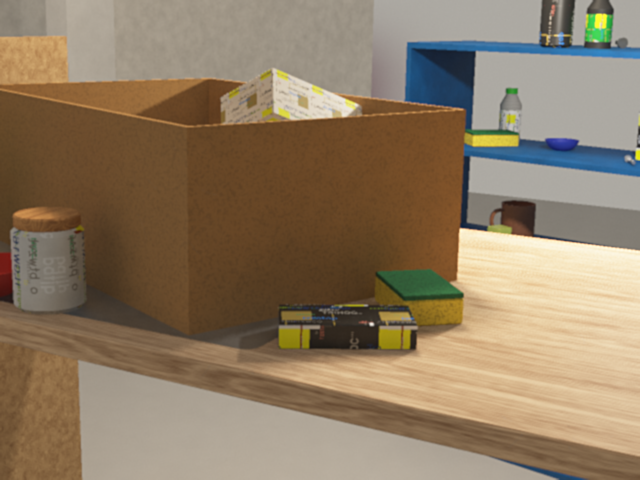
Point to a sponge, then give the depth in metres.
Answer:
(421, 295), 1.114 metres

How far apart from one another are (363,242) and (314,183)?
10.8 centimetres

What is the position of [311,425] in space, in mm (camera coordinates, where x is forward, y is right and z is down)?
(2578, -22, 469)

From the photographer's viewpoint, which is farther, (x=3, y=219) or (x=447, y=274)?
(x=3, y=219)

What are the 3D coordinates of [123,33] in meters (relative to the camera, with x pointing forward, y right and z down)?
(4.981, -0.961, -1.010)

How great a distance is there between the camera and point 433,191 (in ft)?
4.131

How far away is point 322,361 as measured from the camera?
3.298 ft

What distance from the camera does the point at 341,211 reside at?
117.3 centimetres

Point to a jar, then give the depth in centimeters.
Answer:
(48, 260), 111.8 centimeters

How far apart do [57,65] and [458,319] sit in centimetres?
113.4

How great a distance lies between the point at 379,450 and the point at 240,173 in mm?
1496

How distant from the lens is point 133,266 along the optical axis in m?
1.158

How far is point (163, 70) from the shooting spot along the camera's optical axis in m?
5.217

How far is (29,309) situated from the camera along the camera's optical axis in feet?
3.711

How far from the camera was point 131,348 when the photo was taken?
1.040m

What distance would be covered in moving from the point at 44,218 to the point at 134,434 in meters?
1.483

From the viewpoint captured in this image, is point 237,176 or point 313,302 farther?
point 313,302

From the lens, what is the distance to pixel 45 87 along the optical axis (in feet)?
5.072

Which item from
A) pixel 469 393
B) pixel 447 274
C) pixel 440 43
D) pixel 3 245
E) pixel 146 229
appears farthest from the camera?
pixel 440 43
